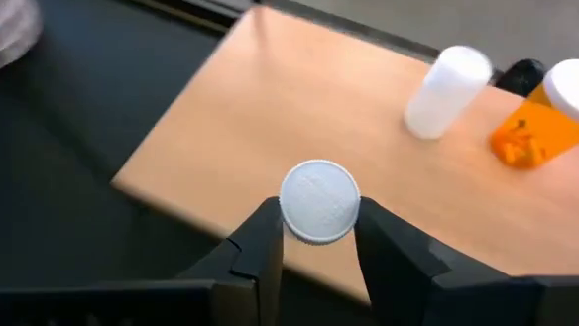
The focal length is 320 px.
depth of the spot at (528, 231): 20 centimetres
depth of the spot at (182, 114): 23 centimetres
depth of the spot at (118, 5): 34 centimetres
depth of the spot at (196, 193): 20 centimetres
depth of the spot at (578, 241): 20 centimetres
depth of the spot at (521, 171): 22 centimetres
